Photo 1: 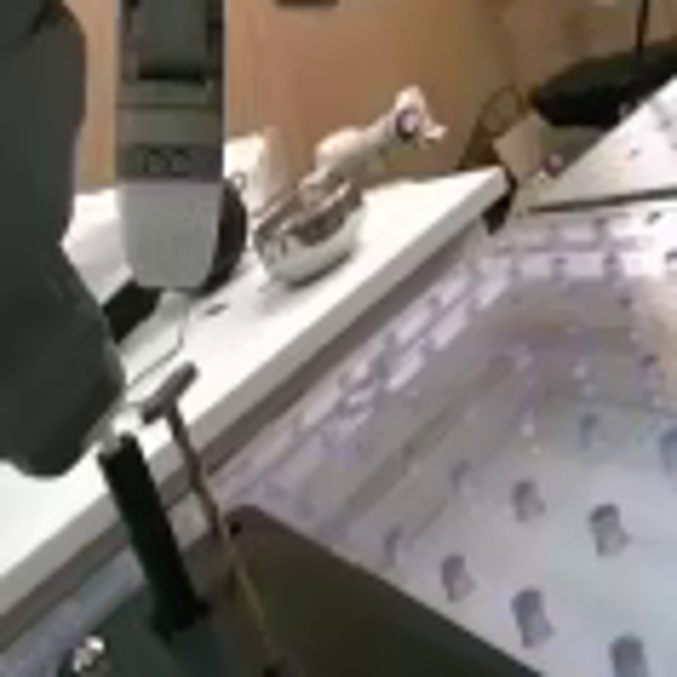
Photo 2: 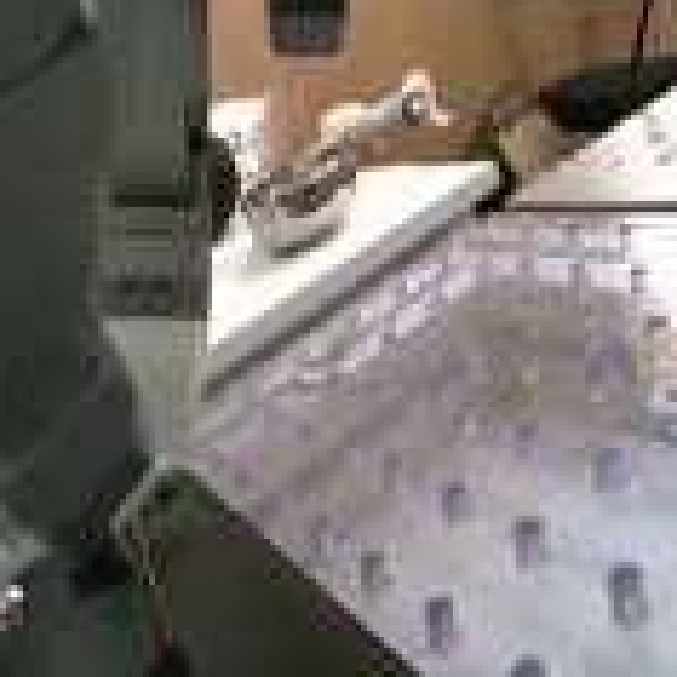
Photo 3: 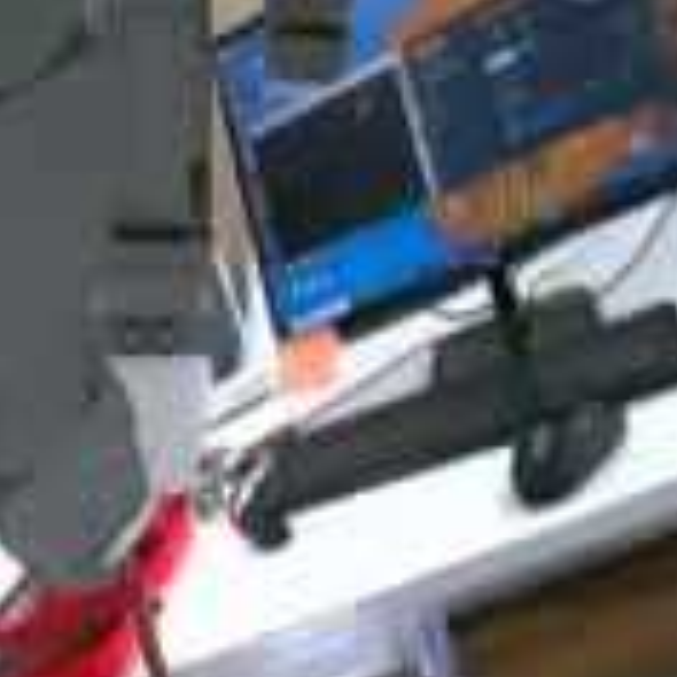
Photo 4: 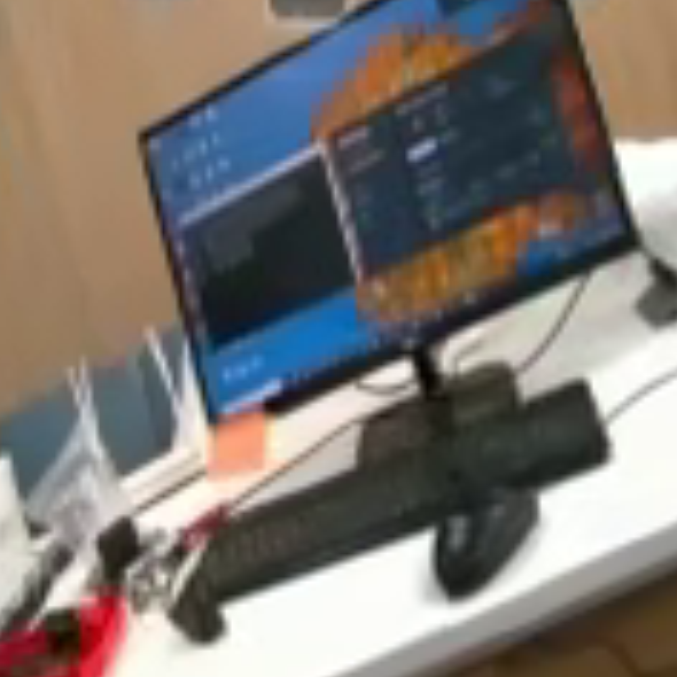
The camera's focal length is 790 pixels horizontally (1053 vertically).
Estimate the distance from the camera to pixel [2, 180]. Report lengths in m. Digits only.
2.63

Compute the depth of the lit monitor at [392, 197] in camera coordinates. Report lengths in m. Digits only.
0.97

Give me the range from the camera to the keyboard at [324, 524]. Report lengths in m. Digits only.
0.82

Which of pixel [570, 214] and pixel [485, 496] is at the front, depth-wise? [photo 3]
pixel [485, 496]

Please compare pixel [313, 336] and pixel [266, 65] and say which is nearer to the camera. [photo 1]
pixel [313, 336]

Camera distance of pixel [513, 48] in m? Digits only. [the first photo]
3.34

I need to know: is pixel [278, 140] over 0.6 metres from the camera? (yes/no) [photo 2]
yes

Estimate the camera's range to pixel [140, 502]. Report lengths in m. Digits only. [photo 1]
0.21

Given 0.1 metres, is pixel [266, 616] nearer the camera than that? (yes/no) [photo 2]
no

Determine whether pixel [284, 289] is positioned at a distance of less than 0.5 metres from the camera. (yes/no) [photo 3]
no

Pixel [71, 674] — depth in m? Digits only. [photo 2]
0.18

